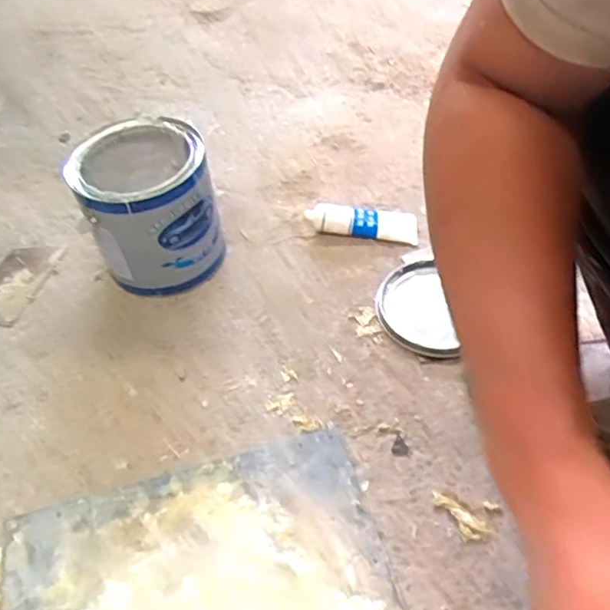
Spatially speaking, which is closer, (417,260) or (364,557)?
(364,557)

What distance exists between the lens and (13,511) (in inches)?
22.10

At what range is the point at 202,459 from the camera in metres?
0.58

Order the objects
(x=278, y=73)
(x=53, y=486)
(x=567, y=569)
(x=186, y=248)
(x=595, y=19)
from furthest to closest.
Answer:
(x=278, y=73) → (x=186, y=248) → (x=53, y=486) → (x=595, y=19) → (x=567, y=569)

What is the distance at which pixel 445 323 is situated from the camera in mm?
673

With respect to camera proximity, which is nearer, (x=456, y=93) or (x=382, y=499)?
(x=456, y=93)

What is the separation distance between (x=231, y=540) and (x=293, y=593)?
7.1 cm

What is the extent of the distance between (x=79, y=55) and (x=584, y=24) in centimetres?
106.5

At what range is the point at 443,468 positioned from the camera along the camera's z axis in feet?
1.90

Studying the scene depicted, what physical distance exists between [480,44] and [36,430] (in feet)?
1.81

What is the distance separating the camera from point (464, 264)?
0.31 m

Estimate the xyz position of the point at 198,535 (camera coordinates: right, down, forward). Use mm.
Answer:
(-96, 207, 526)

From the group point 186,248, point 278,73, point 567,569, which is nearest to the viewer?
point 567,569

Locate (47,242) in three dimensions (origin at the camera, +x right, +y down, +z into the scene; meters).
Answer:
(-0.355, -0.087, 0.809)

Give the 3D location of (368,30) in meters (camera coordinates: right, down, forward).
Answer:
(0.130, -0.561, 1.206)

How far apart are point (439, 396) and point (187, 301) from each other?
0.32m

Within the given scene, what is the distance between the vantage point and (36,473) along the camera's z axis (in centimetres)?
58.6

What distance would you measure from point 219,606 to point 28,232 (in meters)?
0.58

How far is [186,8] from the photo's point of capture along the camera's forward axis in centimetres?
124.2

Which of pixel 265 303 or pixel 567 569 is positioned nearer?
pixel 567 569

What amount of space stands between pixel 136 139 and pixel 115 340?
0.24 metres

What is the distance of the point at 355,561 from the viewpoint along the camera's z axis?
0.51 m

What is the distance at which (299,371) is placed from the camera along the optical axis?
25.79 inches
